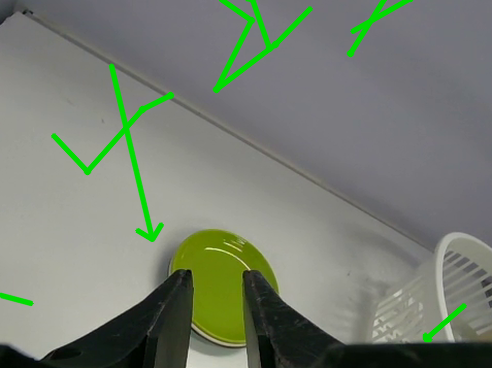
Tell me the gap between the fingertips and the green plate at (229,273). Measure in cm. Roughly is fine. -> 38 cm.
